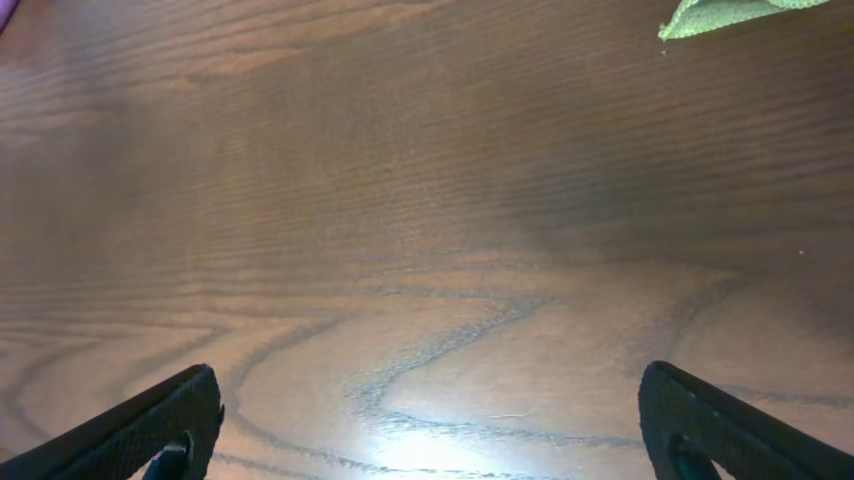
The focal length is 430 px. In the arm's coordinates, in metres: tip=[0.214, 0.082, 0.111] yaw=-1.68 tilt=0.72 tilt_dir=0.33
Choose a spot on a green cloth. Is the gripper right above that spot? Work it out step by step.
Green cloth: at (691, 22)
Where the gripper would land: (512, 361)
Offset right in the image: about 0.090 m
Offset up in the image: about 0.158 m
Image right, in the arm's axes = (cos(yaw), sin(yaw)) = (cos(-1.68), sin(-1.68)) = (-0.109, -0.994)
Image up, in the arm's axes = (-sin(yaw), cos(yaw)) = (0.994, -0.109)
Move = offset right * image right + offset up * image up = 0.090 * (-0.109, -0.994) + 0.158 * (0.994, -0.109) = (0.147, -0.107) m
Target = tip + move = (0.214, 0.082) + (0.147, -0.107) = (0.361, -0.025) m
Length of the move = sqrt(0.147^2 + (-0.107)^2) = 0.182 m
Lined up (within 0.02 m)? 0.182 >= 0.02, so no
